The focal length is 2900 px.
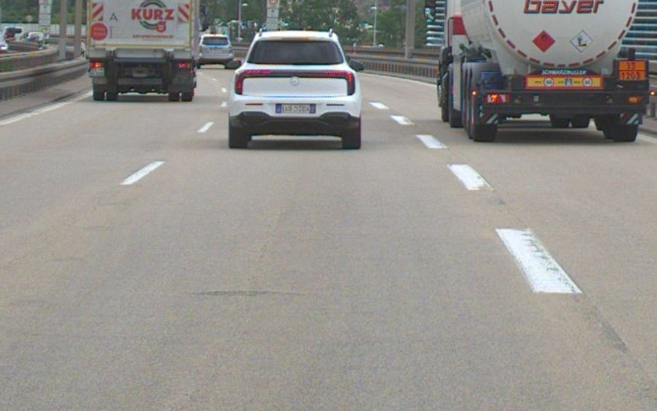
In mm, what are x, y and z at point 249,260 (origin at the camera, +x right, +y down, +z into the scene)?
(-546, 376, 20042)

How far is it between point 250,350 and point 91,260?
5.62 meters

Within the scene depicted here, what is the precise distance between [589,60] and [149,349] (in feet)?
91.5

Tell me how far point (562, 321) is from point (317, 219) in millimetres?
8461

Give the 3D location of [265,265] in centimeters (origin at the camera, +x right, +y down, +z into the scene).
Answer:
(-42, 40, 1943)

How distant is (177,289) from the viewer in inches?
700

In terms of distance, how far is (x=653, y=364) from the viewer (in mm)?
13899

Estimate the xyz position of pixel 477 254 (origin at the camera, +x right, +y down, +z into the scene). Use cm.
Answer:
(105, 34, 2043)

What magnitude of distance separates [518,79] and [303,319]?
87.4 feet

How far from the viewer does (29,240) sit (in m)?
21.5

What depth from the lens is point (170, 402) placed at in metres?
12.3

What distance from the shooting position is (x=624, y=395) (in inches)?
498

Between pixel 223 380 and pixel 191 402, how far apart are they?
83 centimetres

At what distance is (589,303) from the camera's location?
17.1 metres

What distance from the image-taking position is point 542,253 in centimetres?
2095

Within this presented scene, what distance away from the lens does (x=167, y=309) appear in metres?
16.6

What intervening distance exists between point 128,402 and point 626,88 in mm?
29775

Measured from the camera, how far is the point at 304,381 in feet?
43.1
